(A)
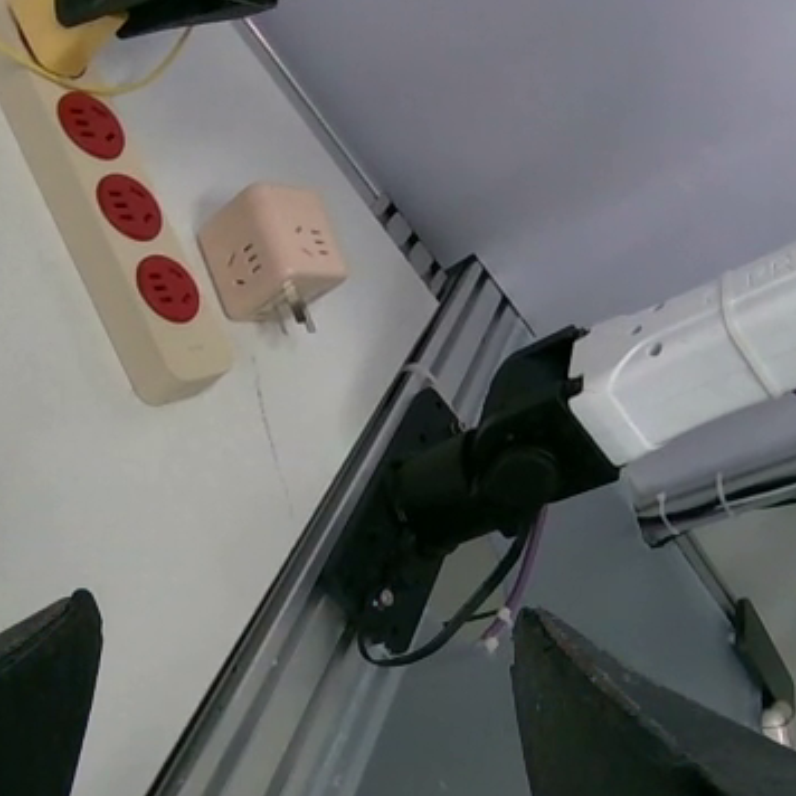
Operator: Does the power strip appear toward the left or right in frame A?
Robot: left
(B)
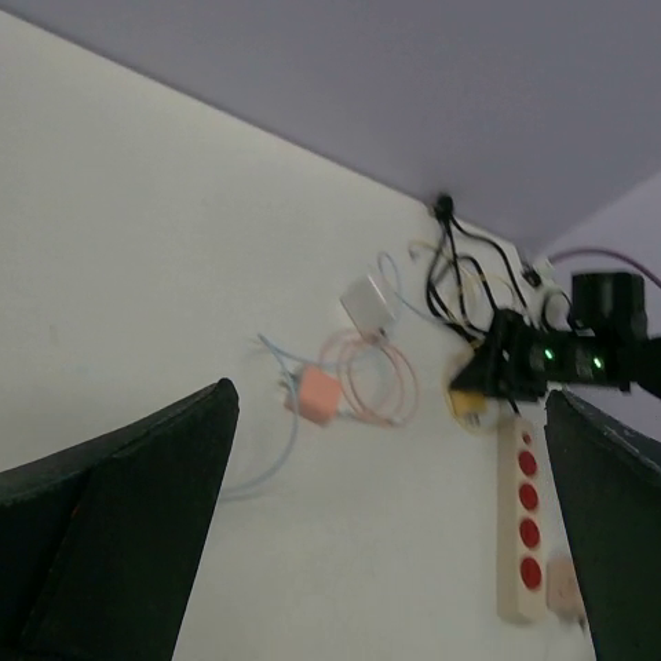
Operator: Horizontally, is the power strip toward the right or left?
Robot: right
